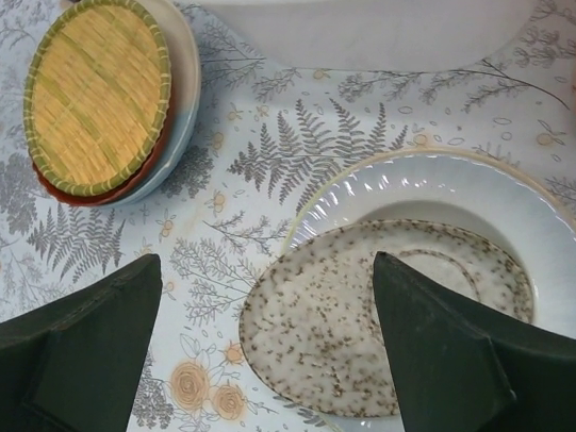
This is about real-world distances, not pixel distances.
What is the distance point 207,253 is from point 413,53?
23.1 centimetres

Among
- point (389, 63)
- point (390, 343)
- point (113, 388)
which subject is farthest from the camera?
point (389, 63)

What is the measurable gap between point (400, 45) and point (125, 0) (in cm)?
23.6

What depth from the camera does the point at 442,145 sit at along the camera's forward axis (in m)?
0.305

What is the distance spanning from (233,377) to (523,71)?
0.315 metres

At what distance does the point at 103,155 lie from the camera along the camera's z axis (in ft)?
1.183

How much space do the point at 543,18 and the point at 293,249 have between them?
0.234 metres

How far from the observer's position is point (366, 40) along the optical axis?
26.9 cm

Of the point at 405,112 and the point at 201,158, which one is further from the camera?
the point at 201,158

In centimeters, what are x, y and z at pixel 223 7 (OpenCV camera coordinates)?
(-4.1, -13.1, 25.8)

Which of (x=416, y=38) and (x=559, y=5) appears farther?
(x=559, y=5)

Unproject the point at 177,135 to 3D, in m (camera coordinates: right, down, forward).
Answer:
(-0.092, -0.067, 0.343)

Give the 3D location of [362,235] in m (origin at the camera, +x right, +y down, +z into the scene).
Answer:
(0.048, 0.013, 0.274)

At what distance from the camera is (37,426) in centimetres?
6.9

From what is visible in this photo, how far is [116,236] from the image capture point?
423mm

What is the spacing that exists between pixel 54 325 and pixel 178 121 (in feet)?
0.935

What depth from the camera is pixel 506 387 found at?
0.225 ft

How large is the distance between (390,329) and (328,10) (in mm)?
181

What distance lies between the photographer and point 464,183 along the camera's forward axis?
25.5 cm

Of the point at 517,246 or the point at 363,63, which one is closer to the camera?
the point at 517,246

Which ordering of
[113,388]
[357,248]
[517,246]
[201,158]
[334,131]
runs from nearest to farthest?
[113,388]
[517,246]
[357,248]
[334,131]
[201,158]

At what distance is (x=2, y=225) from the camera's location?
0.508 m

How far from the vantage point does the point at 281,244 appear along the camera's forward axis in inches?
13.58
